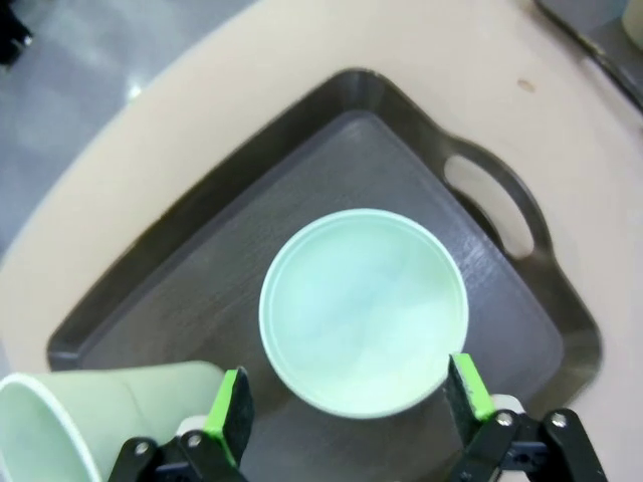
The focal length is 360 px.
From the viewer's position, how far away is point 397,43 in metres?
0.273

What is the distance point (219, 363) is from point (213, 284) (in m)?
0.060

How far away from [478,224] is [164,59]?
0.343m

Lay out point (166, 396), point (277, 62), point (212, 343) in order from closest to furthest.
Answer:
point (166, 396) < point (212, 343) < point (277, 62)

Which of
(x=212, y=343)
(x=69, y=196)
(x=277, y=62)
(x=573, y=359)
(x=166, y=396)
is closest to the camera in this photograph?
(x=166, y=396)

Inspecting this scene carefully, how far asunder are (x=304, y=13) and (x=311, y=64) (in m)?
0.067

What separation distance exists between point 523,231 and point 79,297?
1.278 feet

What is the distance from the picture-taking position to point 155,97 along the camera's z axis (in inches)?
12.36

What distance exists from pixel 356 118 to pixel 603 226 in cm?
21.1

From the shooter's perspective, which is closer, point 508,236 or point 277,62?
point 508,236

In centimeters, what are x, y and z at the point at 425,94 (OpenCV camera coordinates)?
(8.2, -11.9, 26.2)

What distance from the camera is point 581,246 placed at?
222 millimetres

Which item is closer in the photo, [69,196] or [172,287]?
[172,287]

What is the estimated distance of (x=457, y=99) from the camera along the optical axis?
0.840 ft

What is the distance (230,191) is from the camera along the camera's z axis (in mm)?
270

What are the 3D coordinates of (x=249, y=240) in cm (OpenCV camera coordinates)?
(-5.3, -0.5, 26.8)

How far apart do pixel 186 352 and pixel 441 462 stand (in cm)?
20.9

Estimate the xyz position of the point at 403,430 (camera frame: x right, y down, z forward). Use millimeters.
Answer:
(57, 127, 227)

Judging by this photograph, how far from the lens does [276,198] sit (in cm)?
26.8

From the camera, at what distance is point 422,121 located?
23.4 centimetres

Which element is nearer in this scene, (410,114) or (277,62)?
(410,114)

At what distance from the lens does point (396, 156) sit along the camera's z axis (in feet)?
0.837

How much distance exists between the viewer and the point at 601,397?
20.2cm
